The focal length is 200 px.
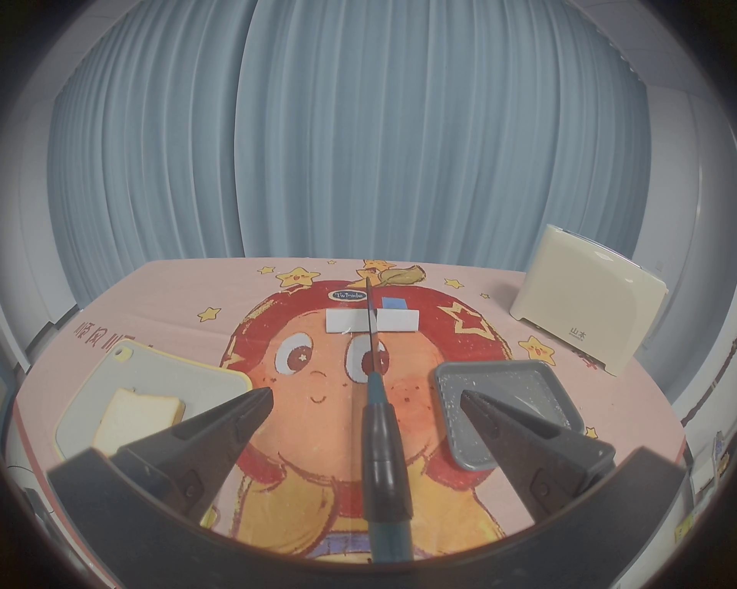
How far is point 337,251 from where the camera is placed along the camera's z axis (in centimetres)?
96.6

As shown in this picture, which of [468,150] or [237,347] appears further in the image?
[468,150]

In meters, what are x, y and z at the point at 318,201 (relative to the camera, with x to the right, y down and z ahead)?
(-0.228, -0.428, 0.851)

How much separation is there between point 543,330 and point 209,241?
4.332 ft

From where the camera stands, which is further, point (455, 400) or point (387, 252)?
point (387, 252)

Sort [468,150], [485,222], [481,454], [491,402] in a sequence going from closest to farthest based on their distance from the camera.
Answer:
[491,402]
[481,454]
[468,150]
[485,222]

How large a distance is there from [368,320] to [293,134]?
89.5 cm

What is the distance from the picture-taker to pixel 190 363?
0.170 metres

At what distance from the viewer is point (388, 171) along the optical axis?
0.779 m

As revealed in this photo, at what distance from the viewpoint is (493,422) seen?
6.8cm

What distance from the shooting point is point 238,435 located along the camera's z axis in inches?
2.41

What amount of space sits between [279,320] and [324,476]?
196mm

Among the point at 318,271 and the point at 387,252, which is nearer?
the point at 318,271

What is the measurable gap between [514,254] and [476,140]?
0.676 m

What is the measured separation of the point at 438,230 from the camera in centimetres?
94.0

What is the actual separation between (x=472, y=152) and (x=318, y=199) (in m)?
0.746

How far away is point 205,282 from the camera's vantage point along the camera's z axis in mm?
324

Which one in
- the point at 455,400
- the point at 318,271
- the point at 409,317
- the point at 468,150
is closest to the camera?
the point at 455,400

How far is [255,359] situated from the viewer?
19.5cm

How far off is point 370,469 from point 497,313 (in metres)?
0.317

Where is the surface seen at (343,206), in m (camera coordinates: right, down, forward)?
(-0.109, -0.399, 0.856)

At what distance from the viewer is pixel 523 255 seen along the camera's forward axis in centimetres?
101.6

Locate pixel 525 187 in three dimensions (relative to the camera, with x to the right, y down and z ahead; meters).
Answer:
(0.831, -0.566, 0.800)
